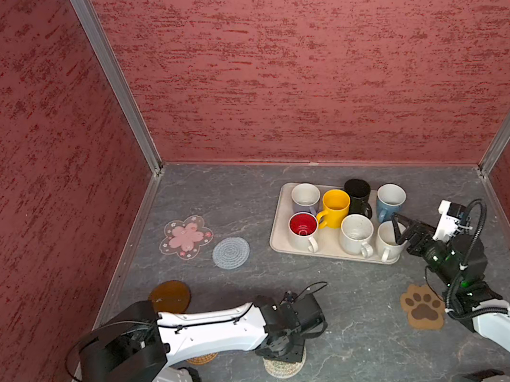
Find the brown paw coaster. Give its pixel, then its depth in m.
(423, 307), 0.898 m
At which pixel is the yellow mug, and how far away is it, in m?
(336, 202), 1.056 m
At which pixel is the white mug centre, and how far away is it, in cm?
(356, 232), 102.6 cm
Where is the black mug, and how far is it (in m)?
(358, 189), 1.054 m
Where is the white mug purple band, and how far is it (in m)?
(305, 197), 1.095 m
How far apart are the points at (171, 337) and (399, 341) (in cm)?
59.3
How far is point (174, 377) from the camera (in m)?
0.592
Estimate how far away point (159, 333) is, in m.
0.454
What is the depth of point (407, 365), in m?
0.824
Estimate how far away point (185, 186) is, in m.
1.187
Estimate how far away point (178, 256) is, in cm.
100.8
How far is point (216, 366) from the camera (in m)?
0.819
